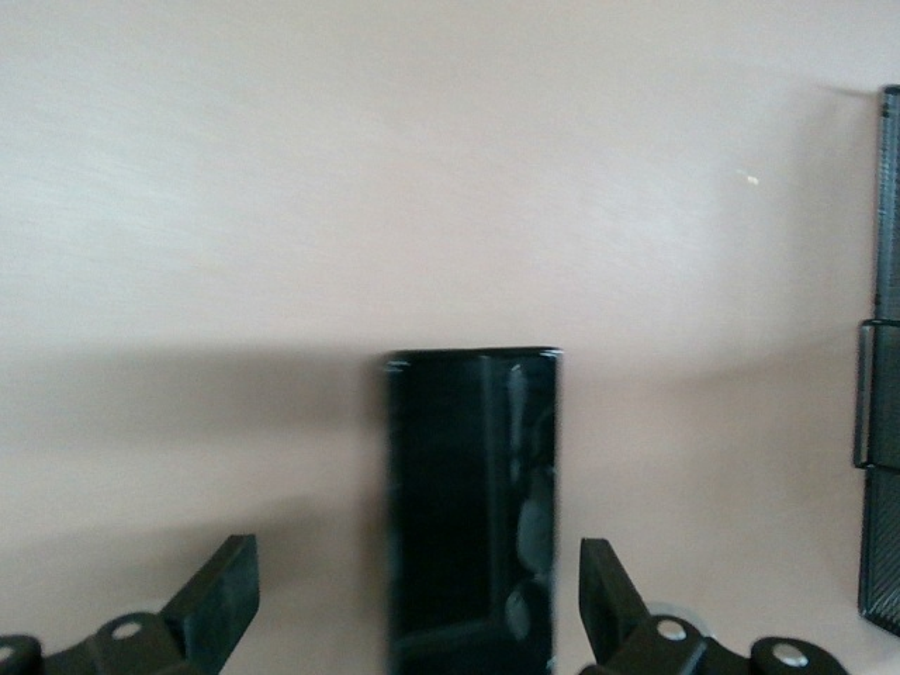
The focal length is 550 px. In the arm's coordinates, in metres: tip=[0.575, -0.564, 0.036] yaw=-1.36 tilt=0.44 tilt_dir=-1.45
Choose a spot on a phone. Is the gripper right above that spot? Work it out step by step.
Phone: at (471, 506)
Where the gripper would land: (392, 516)
Gap right in the picture ~ 0.028 m
Gap up in the picture ~ -0.001 m
Picture right, in the arm's axes = (cos(yaw), sin(yaw)) = (cos(-1.36), sin(-1.36)) = (0.209, -0.978)
Picture up, in the arm's axes = (-sin(yaw), cos(yaw)) = (0.978, 0.209)
Move = gap right * picture right + gap up * picture up = 0.028 * (0.209, -0.978) + (-0.001) * (0.978, 0.209) = (0.005, -0.028) m
New position = tip + move = (0.575, -0.564) + (0.005, -0.028) = (0.580, -0.592) m
Length of the move = sqrt(0.005**2 + (-0.028)**2) = 0.028 m
Lined up (within 0.02 m)? 0.028 >= 0.02, so no
